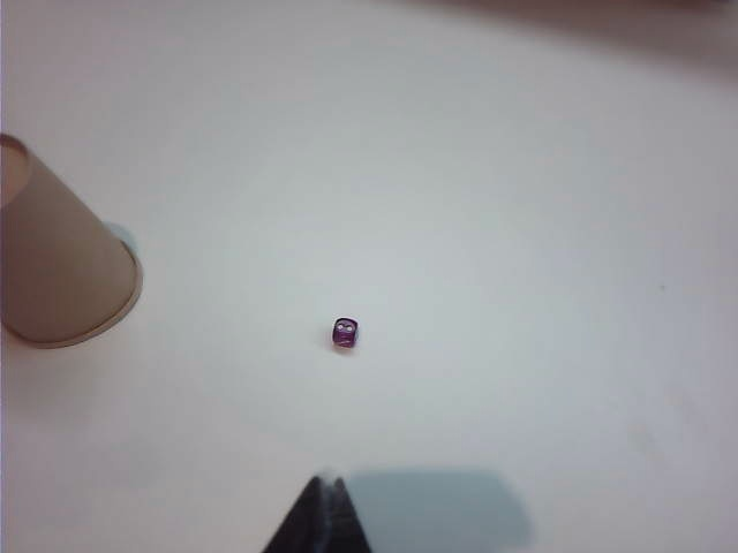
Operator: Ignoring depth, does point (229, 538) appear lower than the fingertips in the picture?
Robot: Yes.
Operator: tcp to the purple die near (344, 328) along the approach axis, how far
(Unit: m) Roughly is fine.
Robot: 0.16 meters from the fingertips.
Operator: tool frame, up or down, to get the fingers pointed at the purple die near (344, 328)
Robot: Shift down.
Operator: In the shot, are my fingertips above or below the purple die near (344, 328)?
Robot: In the shot, the fingertips are below the purple die near (344, 328).
